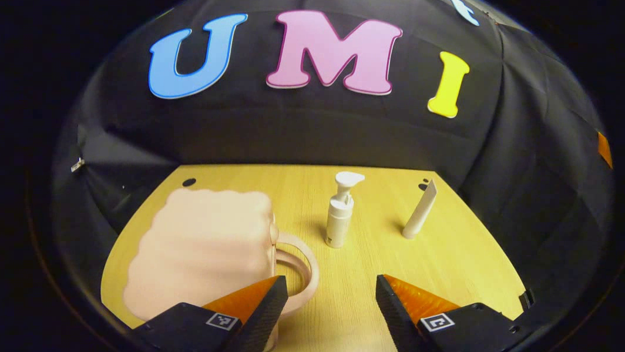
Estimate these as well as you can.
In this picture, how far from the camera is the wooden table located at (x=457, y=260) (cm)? 31.6
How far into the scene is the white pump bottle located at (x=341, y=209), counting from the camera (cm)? 31.9
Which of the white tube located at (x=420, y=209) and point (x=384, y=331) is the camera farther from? white tube located at (x=420, y=209)
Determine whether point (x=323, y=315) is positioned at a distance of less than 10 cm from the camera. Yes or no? no
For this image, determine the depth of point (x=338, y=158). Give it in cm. 64.4
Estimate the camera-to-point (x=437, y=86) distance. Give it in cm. 45.2
